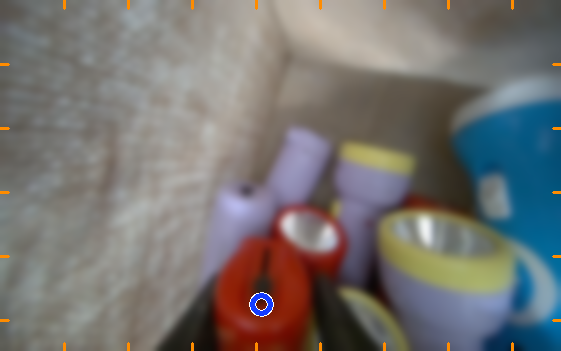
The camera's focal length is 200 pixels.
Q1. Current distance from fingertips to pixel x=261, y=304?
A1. 2.6 cm.

